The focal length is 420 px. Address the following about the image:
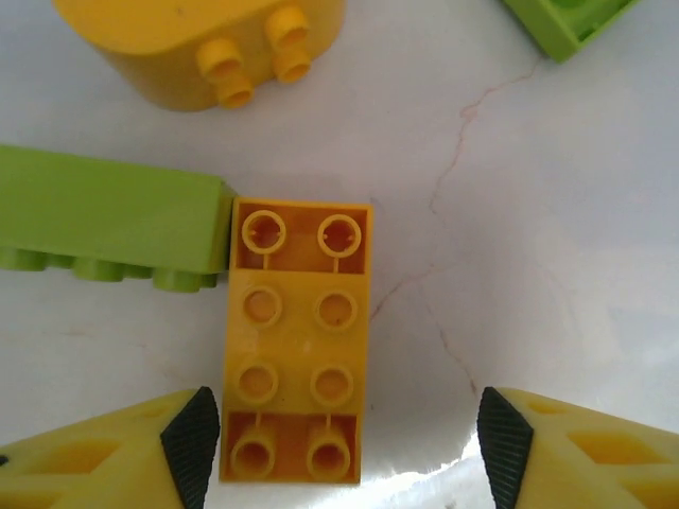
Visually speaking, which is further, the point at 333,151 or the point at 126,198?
the point at 333,151

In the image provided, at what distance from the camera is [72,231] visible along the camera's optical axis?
79 mm

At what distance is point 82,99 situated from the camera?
0.11 metres

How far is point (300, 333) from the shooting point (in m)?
0.09

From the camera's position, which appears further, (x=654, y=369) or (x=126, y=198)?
(x=654, y=369)

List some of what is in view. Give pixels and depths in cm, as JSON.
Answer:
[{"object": "lime green lego", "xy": [107, 227], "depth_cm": 7.9}, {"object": "rounded yellow lego", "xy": [203, 44], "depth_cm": 8.3}]

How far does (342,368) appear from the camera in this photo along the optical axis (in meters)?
0.09

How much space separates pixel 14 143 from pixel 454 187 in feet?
0.38

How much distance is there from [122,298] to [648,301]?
14.6cm

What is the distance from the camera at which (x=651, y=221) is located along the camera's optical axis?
119 millimetres

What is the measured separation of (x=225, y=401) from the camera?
9.0 centimetres

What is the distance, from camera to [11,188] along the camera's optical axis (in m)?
0.08

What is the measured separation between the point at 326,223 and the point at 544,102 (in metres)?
0.08

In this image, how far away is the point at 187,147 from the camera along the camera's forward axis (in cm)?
11.0

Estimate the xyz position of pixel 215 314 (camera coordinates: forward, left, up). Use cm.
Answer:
(11.0, 3.3, -1.6)

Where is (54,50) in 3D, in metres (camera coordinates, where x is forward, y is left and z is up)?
(0.108, 0.075, 0.053)

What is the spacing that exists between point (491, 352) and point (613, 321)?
3.7 centimetres

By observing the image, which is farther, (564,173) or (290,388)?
(564,173)
